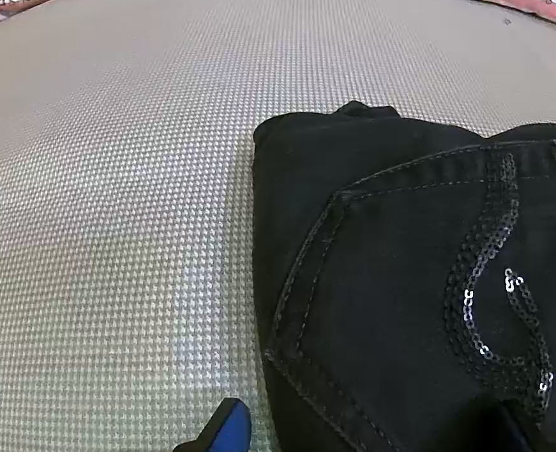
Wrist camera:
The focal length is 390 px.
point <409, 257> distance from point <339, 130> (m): 0.07
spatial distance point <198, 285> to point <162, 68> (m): 0.16
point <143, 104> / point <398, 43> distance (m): 0.18
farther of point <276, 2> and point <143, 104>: point <276, 2>
